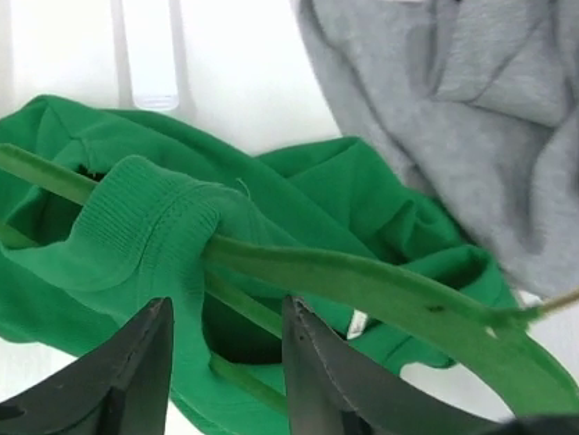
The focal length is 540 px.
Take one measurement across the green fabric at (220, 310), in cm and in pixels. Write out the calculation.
True size: about 16.9 cm
Edges: (204, 432), (242, 154)
Size in pixels = sqrt((242 - 204)^2 + (432 - 154)^2) = 281 px
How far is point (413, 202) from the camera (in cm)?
33.1
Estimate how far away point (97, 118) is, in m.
0.32
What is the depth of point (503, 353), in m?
0.13
